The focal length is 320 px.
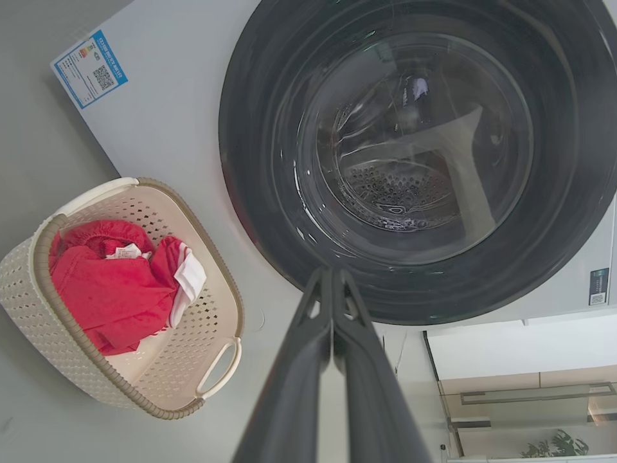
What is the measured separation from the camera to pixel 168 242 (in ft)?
1.32

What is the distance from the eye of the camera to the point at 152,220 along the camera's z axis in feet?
1.29

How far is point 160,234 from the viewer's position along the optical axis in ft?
1.33

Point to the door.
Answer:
(426, 147)

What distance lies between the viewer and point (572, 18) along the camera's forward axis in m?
0.22
